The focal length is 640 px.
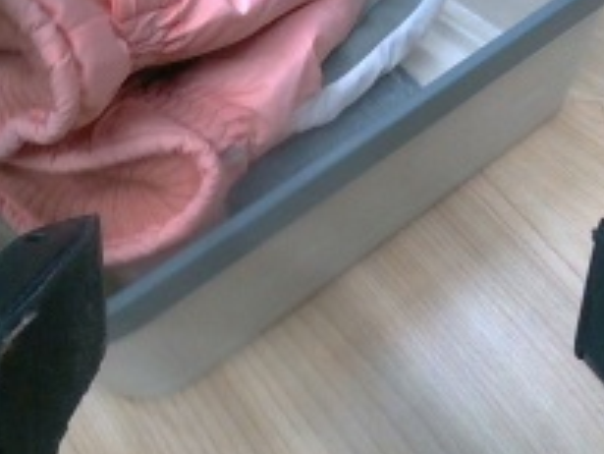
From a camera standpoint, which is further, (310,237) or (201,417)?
(201,417)

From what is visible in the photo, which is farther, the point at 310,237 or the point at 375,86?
the point at 375,86

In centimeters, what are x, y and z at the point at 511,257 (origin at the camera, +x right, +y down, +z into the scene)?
(8.4, 1.2, 26.0)

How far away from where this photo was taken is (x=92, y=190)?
0.704 feet

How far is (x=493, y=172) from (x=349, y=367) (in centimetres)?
11.0

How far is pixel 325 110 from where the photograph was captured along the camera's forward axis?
0.838ft

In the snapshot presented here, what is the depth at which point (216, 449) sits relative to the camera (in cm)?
23.1

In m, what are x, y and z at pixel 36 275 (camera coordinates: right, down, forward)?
(-0.028, 0.005, 0.067)

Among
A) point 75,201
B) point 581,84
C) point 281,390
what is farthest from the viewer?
point 581,84

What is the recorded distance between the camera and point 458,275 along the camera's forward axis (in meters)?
0.259

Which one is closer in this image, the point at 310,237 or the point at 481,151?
the point at 310,237

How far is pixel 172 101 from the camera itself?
0.223 m

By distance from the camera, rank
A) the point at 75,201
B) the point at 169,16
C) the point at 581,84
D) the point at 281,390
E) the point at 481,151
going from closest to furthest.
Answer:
the point at 169,16
the point at 75,201
the point at 281,390
the point at 481,151
the point at 581,84

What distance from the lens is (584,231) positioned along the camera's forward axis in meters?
0.264

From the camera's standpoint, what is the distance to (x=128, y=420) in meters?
0.239

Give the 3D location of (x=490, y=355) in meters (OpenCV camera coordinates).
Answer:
(0.070, 0.048, 0.240)

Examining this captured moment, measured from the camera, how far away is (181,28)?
20.0 cm

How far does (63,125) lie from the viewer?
0.177 metres

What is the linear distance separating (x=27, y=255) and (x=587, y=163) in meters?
0.262

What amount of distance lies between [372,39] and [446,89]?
3.08 inches

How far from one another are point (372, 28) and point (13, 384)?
0.239m

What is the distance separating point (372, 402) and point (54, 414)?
17.8 cm

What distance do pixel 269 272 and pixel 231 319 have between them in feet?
0.076
